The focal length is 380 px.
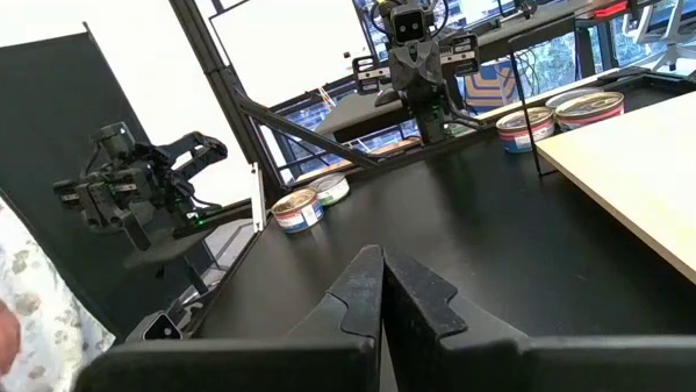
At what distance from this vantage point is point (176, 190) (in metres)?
0.844

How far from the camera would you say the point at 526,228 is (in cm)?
40.8

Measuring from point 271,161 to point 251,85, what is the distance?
119.65 inches

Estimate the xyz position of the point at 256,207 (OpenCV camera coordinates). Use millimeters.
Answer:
(-180, 23, 745)

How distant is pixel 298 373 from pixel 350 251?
0.477m

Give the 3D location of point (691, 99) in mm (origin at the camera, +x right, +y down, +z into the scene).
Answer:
(397, -111, 431)

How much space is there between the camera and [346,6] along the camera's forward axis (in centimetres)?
299.0

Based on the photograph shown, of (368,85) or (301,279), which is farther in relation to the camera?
(368,85)

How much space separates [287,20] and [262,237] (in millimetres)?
2975

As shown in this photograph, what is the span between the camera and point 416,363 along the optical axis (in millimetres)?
71

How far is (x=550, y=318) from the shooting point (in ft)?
0.958

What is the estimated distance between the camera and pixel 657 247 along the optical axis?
260mm

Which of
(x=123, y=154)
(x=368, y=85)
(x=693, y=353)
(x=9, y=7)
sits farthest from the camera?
(x=9, y=7)

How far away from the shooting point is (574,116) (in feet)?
1.751

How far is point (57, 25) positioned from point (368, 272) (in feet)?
6.003

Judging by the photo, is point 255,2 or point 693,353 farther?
point 255,2

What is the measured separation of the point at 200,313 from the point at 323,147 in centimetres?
40.2

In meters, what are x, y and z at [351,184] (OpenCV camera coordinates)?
(0.007, -0.024, 0.770)

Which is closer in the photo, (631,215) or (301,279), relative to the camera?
(631,215)

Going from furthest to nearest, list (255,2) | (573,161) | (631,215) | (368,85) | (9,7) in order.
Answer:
1. (255,2)
2. (9,7)
3. (368,85)
4. (573,161)
5. (631,215)

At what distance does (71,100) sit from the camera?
139.1 cm

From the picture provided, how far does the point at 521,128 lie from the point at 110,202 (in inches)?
28.34

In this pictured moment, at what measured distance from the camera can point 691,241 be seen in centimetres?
24.8
